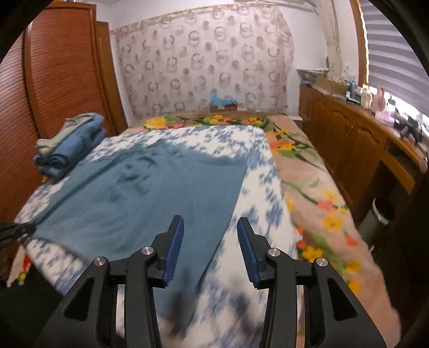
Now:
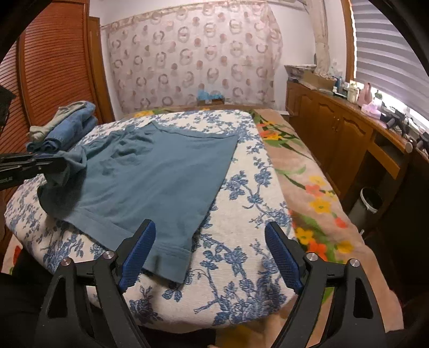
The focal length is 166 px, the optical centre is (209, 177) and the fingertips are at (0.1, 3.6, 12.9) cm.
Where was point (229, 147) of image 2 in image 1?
[241, 173]
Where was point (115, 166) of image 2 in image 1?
[123, 191]
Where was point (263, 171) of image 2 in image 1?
[275, 206]
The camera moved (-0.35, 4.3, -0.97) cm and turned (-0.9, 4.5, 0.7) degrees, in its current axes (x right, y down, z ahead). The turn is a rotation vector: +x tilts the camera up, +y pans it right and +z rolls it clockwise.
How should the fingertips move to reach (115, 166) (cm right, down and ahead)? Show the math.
In image 1: (123, 191)
Lens distortion: too large to triangulate
Depth ≈ 24.9 cm
Right of the camera ≈ -16.0 cm
Down from the camera ≈ -1.8 cm
Offset = (right, down, depth) - fingertips = (-16.0, -1.8, 24.9) - (0.1, 3.6, 12.9) = (-16.1, -5.4, 12.0) cm
Between the fingers? no
